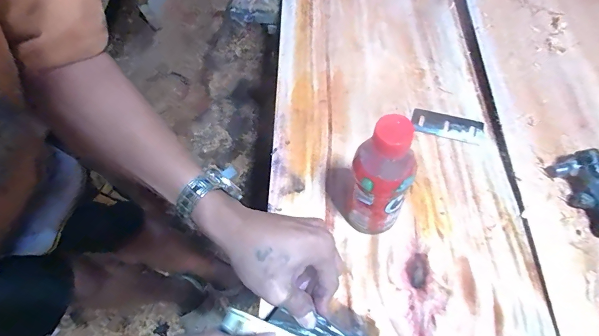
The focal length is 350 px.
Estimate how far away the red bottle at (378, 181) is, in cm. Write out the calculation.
Edges: (402, 115), (362, 232)
True span ≈ 11.9 cm
Span in pixels = √((402 − 362)² + (232 − 115)²) = 124 px
Distance from the camera = focal length × true span / span in pixels = 350 × 11.9 / 124 = 33.6 cm
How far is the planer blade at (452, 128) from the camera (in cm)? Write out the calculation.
Edges: (411, 119), (484, 134)
True span ≈ 9.8 cm
Span in pixels = √((484 − 411)² + (134 − 119)²) = 75 px
Distance from the camera = focal length × true span / span in pixels = 350 × 9.8 / 75 = 45.7 cm
